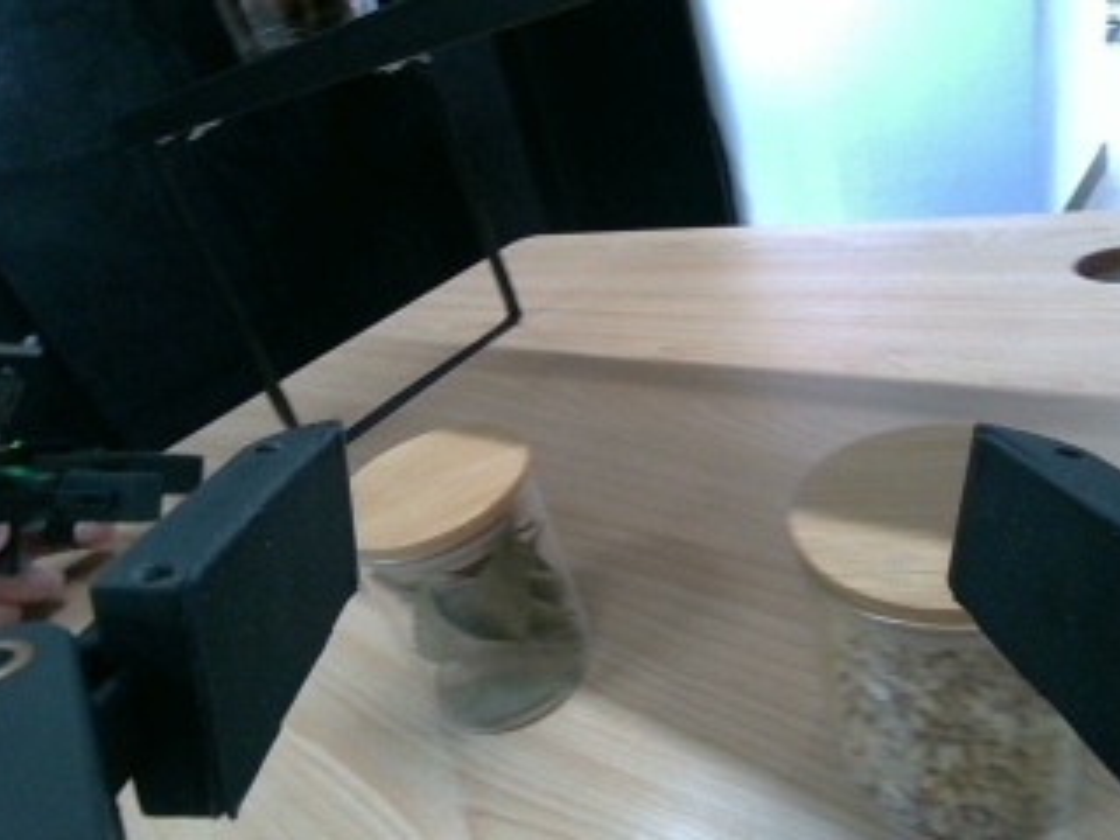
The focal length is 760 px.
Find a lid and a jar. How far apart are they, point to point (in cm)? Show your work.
Lid: pixel (873, 516), depth ≈ 17.7 cm
Jar: pixel (460, 554), depth ≈ 22.2 cm
Difference in the image plane ≈ 10.5 cm
Depth difference = 22.2 − 17.7 = 4.5 cm
Distance = √(difference in the image plane² + depth difference²) = √(10.5² + 4.5²) = 11.4 cm
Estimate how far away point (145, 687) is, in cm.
6.3
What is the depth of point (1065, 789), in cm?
18.2
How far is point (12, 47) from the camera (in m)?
1.040
